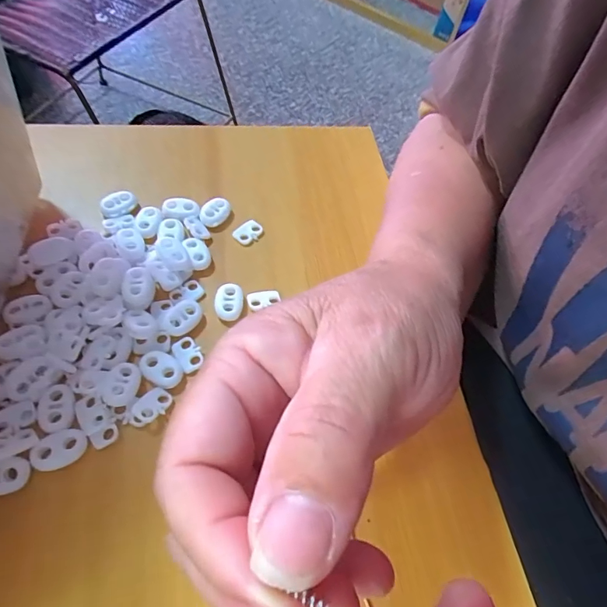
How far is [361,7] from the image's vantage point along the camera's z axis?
1607 millimetres

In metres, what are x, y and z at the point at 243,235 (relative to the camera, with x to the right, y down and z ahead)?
(-0.036, -0.042, 0.270)

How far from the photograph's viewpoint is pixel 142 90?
122.2cm

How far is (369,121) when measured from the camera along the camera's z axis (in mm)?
1249

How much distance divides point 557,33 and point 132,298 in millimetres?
226

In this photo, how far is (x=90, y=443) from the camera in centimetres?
19.6

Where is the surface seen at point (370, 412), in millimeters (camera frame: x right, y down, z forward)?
(14, 24, 95)

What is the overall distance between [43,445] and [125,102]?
126.7cm

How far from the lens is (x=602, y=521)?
16.3cm

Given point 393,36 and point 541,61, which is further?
point 393,36

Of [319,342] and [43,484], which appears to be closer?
[319,342]

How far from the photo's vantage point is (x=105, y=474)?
7.62 inches

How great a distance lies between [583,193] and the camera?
15.9 centimetres

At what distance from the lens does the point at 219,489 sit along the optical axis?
9.8cm

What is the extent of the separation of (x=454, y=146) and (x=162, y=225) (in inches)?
6.94

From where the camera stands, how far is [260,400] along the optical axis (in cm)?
11.4

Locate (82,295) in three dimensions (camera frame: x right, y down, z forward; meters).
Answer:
(-0.114, -0.004, 0.227)

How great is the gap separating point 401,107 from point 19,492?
1343mm

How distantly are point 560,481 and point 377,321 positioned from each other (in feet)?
0.482

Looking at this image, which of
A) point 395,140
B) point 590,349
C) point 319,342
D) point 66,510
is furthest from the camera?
point 395,140

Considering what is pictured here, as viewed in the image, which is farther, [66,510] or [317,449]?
[66,510]

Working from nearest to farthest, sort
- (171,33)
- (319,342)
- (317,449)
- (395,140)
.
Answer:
1. (317,449)
2. (319,342)
3. (395,140)
4. (171,33)

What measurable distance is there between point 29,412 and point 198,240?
0.398ft
